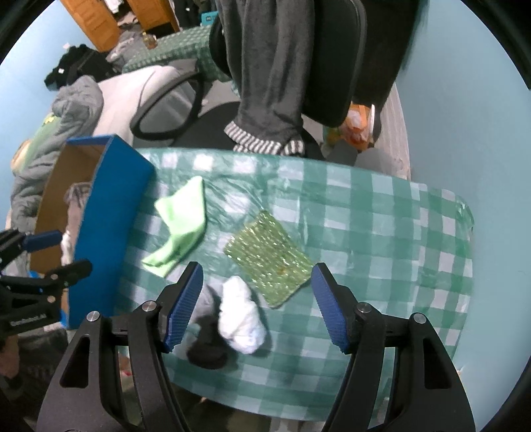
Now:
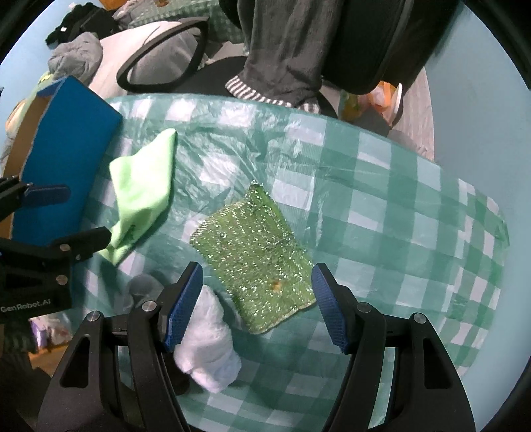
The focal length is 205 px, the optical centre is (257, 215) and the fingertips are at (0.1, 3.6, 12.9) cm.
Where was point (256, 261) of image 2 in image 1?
[268, 257]
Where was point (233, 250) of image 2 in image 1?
[253, 252]
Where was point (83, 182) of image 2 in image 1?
[127, 218]
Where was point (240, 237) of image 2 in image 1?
[257, 243]
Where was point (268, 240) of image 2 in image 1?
[275, 243]
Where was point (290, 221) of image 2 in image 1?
[287, 230]
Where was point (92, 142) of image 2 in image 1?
[134, 186]
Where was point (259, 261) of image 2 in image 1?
[270, 256]
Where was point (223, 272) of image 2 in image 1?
[248, 267]
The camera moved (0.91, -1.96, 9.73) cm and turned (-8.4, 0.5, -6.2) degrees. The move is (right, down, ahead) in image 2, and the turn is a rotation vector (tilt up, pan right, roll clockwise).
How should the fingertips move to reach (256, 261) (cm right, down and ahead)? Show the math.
Match in image 1: (268, 257)
Lens distortion: small
Without the rotation = (268, 257) rotated by (8.4, -0.5, 6.2) degrees = (263, 227)
Disparity in y = 227 - 261 = -34 px
Pixels from centre = 227 - 215 = 12 px
Depth = (focal length * move down - pixels from centre * move ahead) / disparity = (205 * (-1.96) - 12 * 9.73) / (-34) = (-401.8 - 116.76) / (-34) = -518.56 / (-34) = 15.3 cm
Right of the camera = (x - centre x) * depth / focal length = (256 - 257) * 15.3 / 205 = -0.1 cm
Down from the camera = (y - centre y) * depth / focal length = (261 - 215) * 15.3 / 205 = 3.4 cm
From the fingertips = (right, down, depth) - fingertips = (-0.1, 3.4, 15.3) - (0.1, 3.6, 12.9) = (-0.2, -0.2, 2.4) cm
Would closing now pinch that exact spot? no
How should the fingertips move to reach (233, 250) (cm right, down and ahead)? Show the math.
Match in image 1: (253, 252)
Lens distortion: small
Without the rotation = (253, 252) rotated by (8.4, -0.5, 6.2) degrees = (249, 221)
Disparity in y = 221 - 250 = -29 px
Pixels from centre = 221 - 215 = 6 px
Depth = (focal length * move down - pixels from centre * move ahead) / disparity = (205 * (-1.96) - 6 * 9.73) / (-29) = (-401.8 - 58.38) / (-29) = -460.18 / (-29) = 15.9 cm
Right of the camera = (x - centre x) * depth / focal length = (233 - 257) * 15.9 / 205 = -1.9 cm
Down from the camera = (y - centre y) * depth / focal length = (250 - 215) * 15.9 / 205 = 2.7 cm
From the fingertips = (right, down, depth) - fingertips = (-1.9, 2.7, 15.9) - (0.1, 3.6, 12.9) = (-2.0, -0.9, 3.0) cm
Would closing now pinch that exact spot? no
